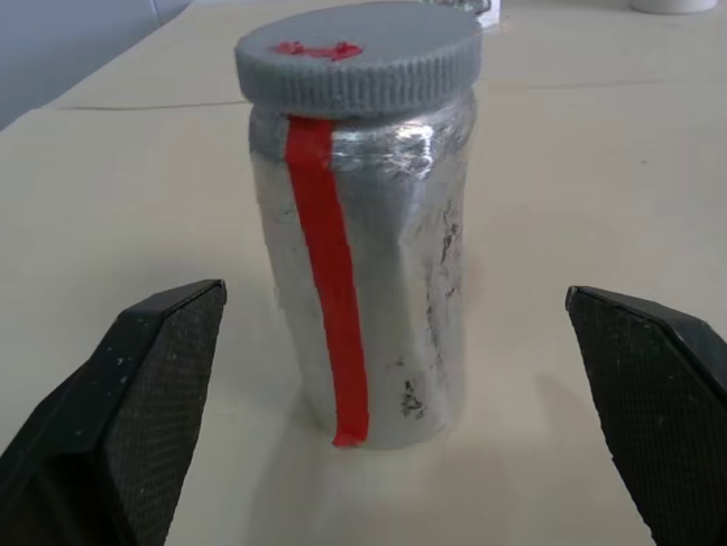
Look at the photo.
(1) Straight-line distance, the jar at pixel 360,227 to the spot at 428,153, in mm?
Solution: I'd say 19 millimetres.
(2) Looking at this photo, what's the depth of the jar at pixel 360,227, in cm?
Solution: I'd estimate 9.9 centimetres.
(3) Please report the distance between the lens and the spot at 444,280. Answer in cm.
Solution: 11.5 centimetres from the camera.
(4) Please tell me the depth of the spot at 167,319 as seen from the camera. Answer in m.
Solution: Somewhere near 0.075 metres.
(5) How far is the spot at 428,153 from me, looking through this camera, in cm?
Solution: About 9.5 centimetres.
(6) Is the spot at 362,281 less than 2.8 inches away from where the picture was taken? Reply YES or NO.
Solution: NO
